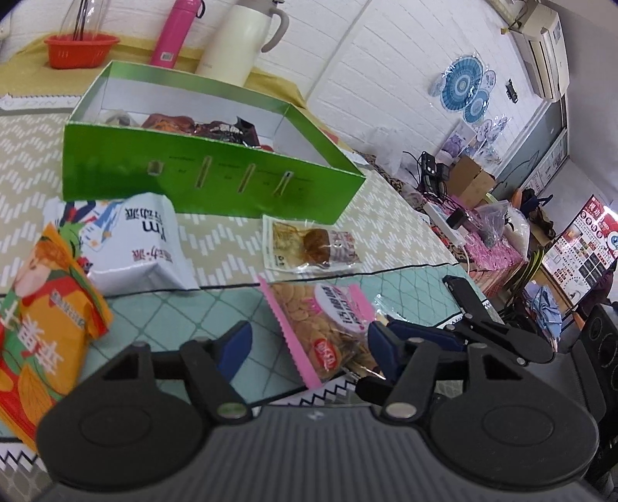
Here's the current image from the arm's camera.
Question: Please report the distance between the lens and the surface at (173, 58). A rough figure will do.
Answer: 48 cm or so.

Question: Can you tell me whether the surface at (134, 263) or the surface at (423, 348) is closer to the camera?
Answer: The surface at (423, 348) is closest.

Question: Out of the surface at (192, 329) and the surface at (430, 128), which one is the farther away?
Answer: It's the surface at (430, 128).

Question: Which sits further from the lens, the surface at (456, 332) or the surface at (127, 232)?
Answer: The surface at (456, 332) is further.

Question: What's the distance between the surface at (423, 348) and the surface at (430, 128)? A rough figure will do.
Answer: About 138 cm apart.

